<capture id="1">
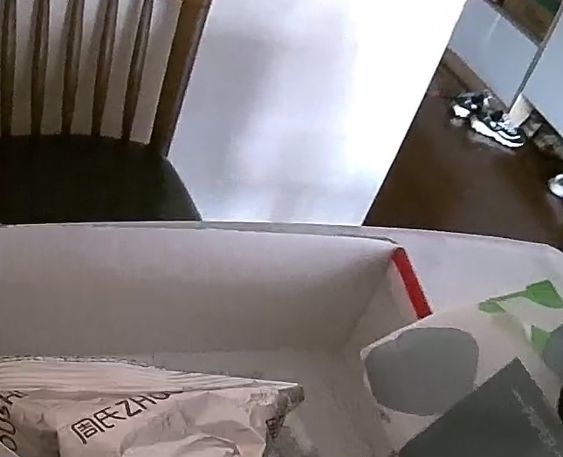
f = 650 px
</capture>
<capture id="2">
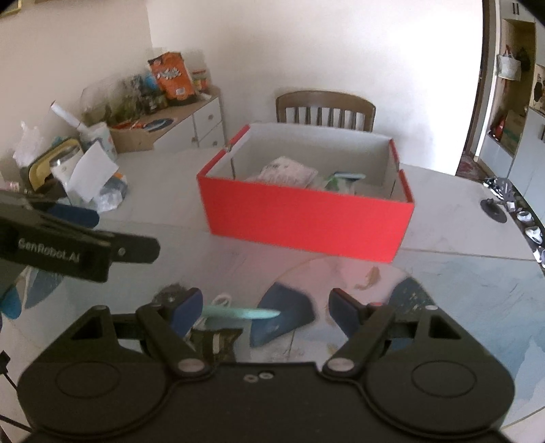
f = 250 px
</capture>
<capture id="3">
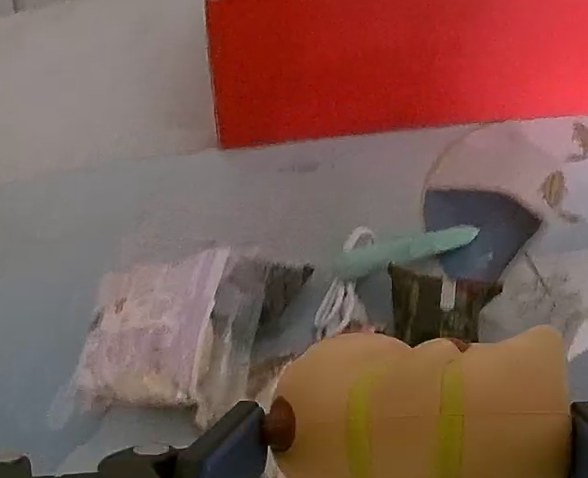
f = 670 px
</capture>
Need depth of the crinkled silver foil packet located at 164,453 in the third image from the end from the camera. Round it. around 0.13 m
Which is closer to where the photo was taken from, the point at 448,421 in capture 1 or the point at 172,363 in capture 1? the point at 448,421 in capture 1
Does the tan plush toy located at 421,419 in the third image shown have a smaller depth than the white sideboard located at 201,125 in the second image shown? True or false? true
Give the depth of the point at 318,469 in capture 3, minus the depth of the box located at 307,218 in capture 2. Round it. -0.17 m
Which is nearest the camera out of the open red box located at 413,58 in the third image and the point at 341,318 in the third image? the point at 341,318 in the third image
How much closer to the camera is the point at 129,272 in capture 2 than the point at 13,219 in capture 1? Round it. 0.56 m
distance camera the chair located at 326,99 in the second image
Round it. around 1.00 m
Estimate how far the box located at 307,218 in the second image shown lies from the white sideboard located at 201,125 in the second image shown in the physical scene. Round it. around 0.85 m
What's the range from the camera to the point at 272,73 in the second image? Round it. around 1.00 m
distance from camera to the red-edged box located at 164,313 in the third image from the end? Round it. around 0.39 m
